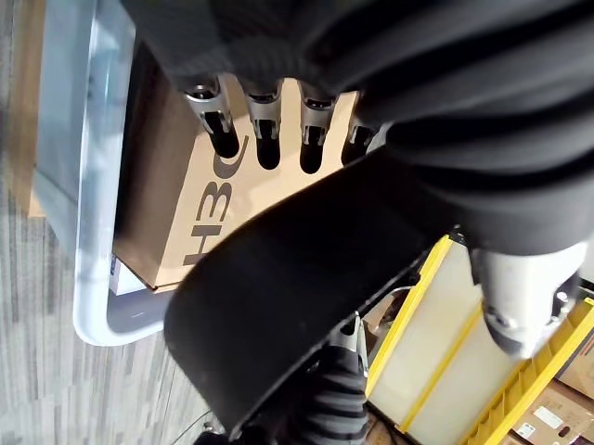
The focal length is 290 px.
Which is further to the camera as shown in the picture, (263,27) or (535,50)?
(263,27)

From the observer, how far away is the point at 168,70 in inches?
3.42

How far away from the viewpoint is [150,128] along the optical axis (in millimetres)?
273

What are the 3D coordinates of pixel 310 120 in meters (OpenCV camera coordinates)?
(0.004, -0.059, 0.145)

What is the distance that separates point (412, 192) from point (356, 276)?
0.107ft

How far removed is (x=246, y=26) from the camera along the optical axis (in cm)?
6.5

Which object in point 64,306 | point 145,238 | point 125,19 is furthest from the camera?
point 64,306

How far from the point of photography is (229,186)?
0.30m

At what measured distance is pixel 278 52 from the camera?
0.07 m

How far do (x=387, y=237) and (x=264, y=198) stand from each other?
26.3 cm

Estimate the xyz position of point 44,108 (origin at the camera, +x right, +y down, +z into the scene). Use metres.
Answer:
(-0.367, -0.185, 0.413)

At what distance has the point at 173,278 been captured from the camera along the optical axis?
309mm

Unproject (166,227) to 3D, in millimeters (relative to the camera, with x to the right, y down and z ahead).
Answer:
(-134, -11, 289)

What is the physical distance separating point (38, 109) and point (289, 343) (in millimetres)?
556

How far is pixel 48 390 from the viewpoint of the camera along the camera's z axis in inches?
33.48

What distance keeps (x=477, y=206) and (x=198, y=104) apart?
102 mm

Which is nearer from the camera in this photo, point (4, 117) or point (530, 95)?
point (530, 95)

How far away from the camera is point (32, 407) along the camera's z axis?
0.83m

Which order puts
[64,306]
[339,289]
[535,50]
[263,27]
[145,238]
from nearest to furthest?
[535,50] → [263,27] → [339,289] → [145,238] → [64,306]

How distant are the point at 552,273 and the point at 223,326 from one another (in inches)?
3.75

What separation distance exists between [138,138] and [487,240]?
30.7 centimetres

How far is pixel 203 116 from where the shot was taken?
4.79 inches

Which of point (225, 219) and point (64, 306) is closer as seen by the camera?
point (225, 219)
